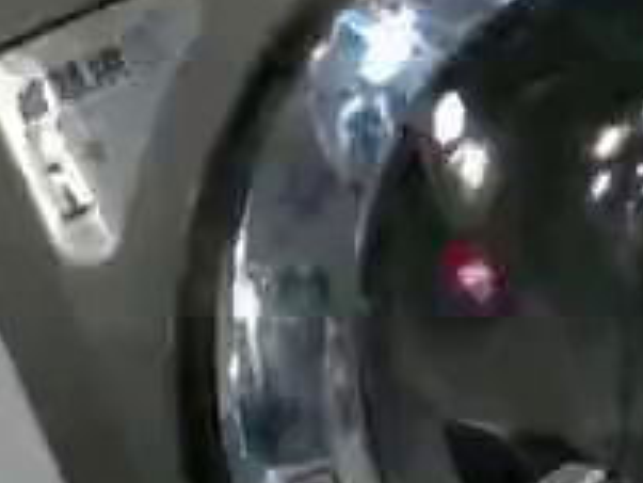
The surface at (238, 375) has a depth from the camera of 53.0 cm.
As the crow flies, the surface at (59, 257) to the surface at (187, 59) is 12.8 cm.
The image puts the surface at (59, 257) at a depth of 54.3 cm.
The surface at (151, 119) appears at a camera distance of 56.2 cm.
